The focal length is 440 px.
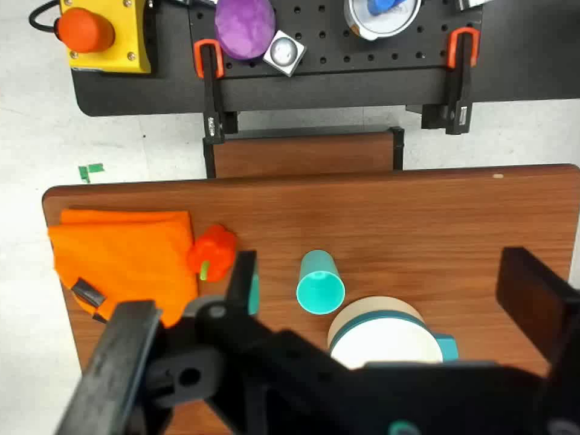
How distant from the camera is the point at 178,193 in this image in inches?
19.41

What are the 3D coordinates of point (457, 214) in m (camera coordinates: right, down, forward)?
(0.187, -0.004, 0.490)

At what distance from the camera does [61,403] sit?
1.507 metres

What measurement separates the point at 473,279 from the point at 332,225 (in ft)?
0.591

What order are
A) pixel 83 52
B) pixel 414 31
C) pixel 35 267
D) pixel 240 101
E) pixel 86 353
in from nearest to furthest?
pixel 83 52 → pixel 414 31 → pixel 240 101 → pixel 86 353 → pixel 35 267

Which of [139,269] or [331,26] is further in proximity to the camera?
[139,269]

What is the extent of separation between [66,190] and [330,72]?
320mm

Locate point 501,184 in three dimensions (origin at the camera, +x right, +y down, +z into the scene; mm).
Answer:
(231, -36, 478)

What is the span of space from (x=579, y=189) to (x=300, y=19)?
351mm

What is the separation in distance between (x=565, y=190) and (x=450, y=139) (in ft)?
2.412

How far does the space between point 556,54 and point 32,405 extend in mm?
1751

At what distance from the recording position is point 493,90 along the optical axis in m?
0.481

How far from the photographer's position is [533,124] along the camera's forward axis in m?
1.163

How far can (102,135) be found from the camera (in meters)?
1.210

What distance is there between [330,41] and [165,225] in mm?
262

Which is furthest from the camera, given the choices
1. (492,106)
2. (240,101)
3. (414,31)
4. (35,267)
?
(35,267)

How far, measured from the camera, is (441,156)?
47.03 inches

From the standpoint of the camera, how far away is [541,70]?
1.551 feet

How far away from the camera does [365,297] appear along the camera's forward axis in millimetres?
528

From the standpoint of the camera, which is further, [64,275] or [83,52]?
[64,275]

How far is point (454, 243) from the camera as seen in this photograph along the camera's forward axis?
0.502m

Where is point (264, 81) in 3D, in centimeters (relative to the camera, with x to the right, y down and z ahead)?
(-2.8, -15.0, 48.9)

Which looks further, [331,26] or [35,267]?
[35,267]
